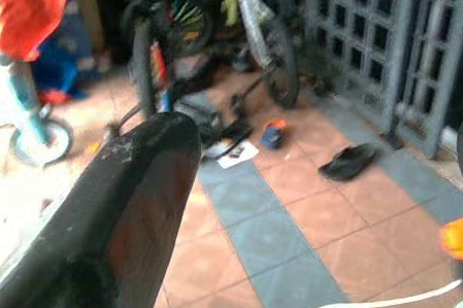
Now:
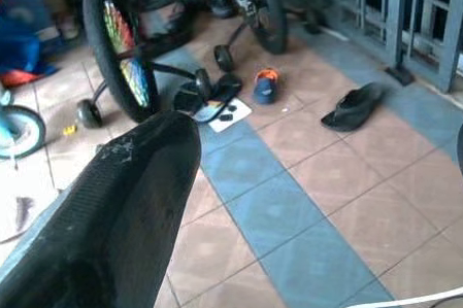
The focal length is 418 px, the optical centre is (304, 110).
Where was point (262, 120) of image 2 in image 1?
[266, 162]
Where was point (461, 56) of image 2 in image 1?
[446, 130]
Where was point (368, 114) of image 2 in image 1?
[360, 169]
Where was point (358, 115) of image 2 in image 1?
[351, 169]
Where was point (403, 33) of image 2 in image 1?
[397, 105]
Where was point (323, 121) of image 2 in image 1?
[320, 169]
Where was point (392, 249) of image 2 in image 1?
[368, 285]
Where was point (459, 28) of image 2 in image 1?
[445, 105]
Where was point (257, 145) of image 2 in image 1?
[259, 183]
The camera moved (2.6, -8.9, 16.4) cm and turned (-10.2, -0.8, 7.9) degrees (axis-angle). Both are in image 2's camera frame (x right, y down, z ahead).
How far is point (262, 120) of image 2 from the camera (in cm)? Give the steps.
In image 1: (266, 162)
Lens distortion: small
With the camera's turn undone = (266, 162) rotated by (10.2, 0.8, -7.9) degrees = (274, 92)
Shift in y = 92 - 120 = -28 px
Pixels from centre = 92 - 110 = -18 px
Depth = (focal length * move down - pixels from centre * move ahead) / shift = (418 * (-8.9) - (-18) * 16.4) / (-28) = (-3720.2 - (-295.2)) / (-28) = -3425 / (-28) = 122.3 cm
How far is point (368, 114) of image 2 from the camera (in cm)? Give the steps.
In image 1: (360, 169)
Lens distortion: small
With the camera's turn undone = (360, 169) rotated by (10.2, 0.8, -7.9) degrees = (368, 86)
Shift in y = 86 - 114 = -28 px
Pixels from centre = 86 - 110 = -24 px
Depth = (focal length * move down - pixels from centre * move ahead) / shift = (418 * (-8.9) - (-24) * 16.4) / (-28) = (-3720.2 - (-393.6)) / (-28) = -3326.6 / (-28) = 118.8 cm
